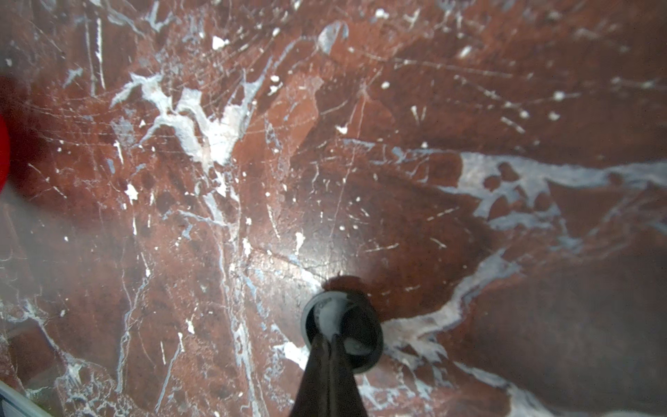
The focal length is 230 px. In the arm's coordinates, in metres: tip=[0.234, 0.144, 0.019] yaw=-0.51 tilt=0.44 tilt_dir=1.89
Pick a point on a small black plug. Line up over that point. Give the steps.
Small black plug: at (364, 324)
Where the gripper would land: (335, 327)
Gap right in the picture ≈ 0.012 m
Gap up in the picture ≈ 0.003 m
Picture right, in the arm's axes = (cos(yaw), sin(yaw)) = (cos(-0.51), sin(-0.51)) = (0.873, -0.488)
Picture up, in the arm's axes = (-sin(yaw), cos(yaw)) = (0.488, 0.873)
Move = gap right · picture right + gap up · picture up = 0.012 · (0.873, -0.488) + 0.003 · (0.488, 0.873) = (0.012, -0.003) m
New position = tip + move = (0.234, 0.144) + (0.012, -0.003) = (0.246, 0.141) m
Length of the move = √(0.012² + (-0.003)²) = 0.012 m
Lined up before moving (within 0.02 m)? 0.012 < 0.02, so yes
